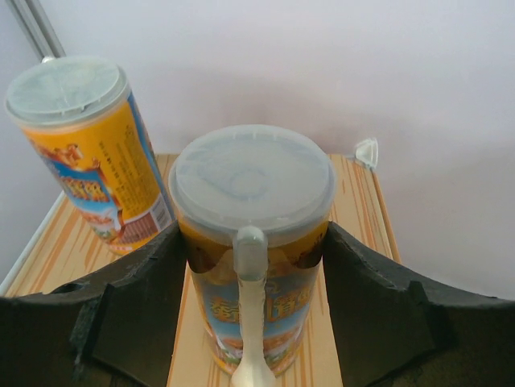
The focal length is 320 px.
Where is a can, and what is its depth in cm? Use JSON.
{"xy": [72, 104], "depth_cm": 16.2}
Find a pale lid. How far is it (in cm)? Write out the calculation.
Location: (261, 176)
Endpoints: (169, 182), (333, 182)
Span in pixels = 333 - 169 = 164 px
Actual span ~ 6.1 cm
Distance = focal length * actual span / span in pixels = 320 * 6.1 / 164 = 11.9 cm
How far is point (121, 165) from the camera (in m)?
0.19
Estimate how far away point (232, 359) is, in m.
0.17
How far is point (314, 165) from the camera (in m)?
0.12
